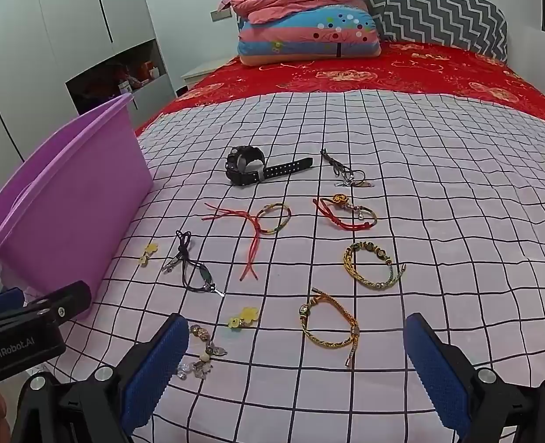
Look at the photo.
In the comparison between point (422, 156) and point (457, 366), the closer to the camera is point (457, 366).
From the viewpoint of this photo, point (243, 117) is 62.0 cm away.
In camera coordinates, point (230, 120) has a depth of 62.8 cm.
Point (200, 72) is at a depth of 169.0 cm.
